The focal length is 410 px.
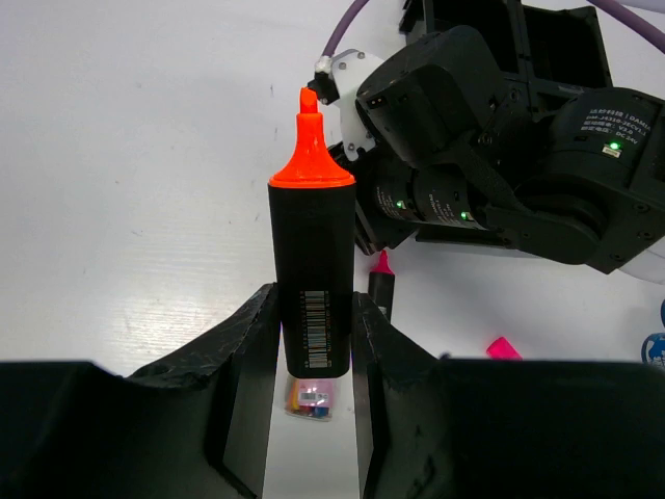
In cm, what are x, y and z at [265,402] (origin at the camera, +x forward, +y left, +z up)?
(10.8, 1.8, -4.0)

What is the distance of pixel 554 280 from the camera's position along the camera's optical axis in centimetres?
47.8

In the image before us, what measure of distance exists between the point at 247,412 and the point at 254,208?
0.35 m

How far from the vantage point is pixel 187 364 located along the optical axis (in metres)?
0.08

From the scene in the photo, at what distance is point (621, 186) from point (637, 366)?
174 millimetres

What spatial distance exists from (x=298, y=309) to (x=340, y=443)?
0.28 m

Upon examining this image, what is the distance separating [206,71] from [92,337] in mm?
301

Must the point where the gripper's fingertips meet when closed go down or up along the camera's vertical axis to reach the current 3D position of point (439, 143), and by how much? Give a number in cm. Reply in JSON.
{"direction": "up", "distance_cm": 7.7}

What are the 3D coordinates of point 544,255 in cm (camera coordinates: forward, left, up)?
(21.1, -11.0, -0.1)

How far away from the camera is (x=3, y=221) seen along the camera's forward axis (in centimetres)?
36.6

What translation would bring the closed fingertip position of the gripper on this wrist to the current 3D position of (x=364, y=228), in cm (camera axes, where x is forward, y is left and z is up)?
(19.8, -3.3, 3.8)

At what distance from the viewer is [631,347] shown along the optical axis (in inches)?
18.71

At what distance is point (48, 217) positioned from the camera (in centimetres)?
37.5

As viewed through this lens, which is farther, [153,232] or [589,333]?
[589,333]

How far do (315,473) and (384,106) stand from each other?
31.7cm

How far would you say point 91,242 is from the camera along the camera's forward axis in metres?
0.38

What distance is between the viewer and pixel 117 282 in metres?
0.37

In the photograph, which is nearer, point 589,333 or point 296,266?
point 296,266

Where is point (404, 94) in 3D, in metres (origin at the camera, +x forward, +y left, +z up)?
(0.211, -0.037, 0.083)

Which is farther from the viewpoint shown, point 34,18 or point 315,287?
point 34,18

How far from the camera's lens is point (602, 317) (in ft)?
1.57

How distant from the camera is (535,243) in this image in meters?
0.21

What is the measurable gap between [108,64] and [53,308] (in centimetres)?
25.9

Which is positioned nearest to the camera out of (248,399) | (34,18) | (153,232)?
(248,399)

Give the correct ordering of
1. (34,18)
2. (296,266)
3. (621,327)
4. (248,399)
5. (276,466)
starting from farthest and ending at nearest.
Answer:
(621,327) > (34,18) > (276,466) > (296,266) > (248,399)

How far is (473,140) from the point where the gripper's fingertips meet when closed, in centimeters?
12.5

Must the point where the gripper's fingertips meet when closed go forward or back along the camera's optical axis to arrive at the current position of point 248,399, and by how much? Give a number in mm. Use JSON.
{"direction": "back", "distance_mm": 65}
